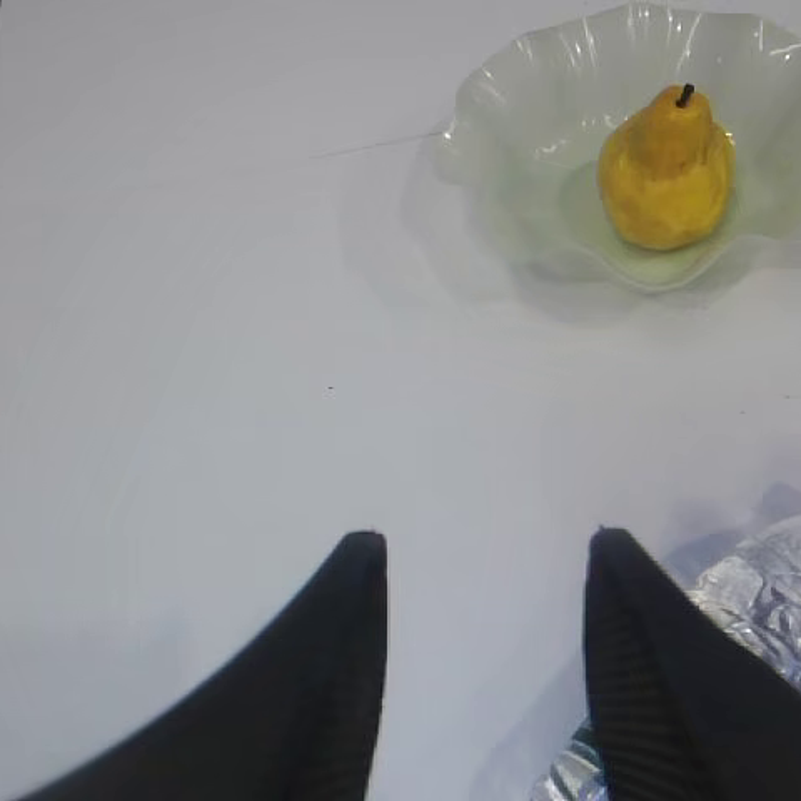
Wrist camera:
Judging by the image, how wide do you think the yellow pear at <666, 157> is (cm)? Reply in plain English.
I'd put it at 7 cm.

